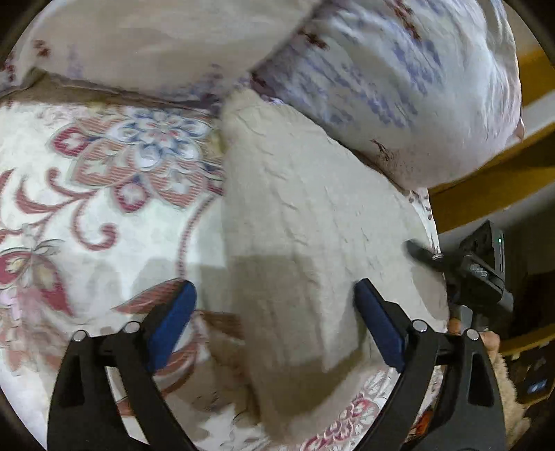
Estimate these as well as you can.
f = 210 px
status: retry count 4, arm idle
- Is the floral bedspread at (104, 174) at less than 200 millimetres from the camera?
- Yes.
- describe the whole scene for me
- A crumpled off-white cloth is draped over a bed-like surface covered in white fabric with a red and blue floral print. Pillow-like shapes with a purplish print sit behind it, and two dark gripper fingers reach in from the bottom. There's a darker, cluttered area off to the right.
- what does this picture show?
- A wrist-camera view of dark gripper fingers at a bunched-up off-white cloth on floral bedding.
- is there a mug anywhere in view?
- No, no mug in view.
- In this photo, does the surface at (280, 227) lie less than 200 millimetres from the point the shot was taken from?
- Yes.
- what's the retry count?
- 4
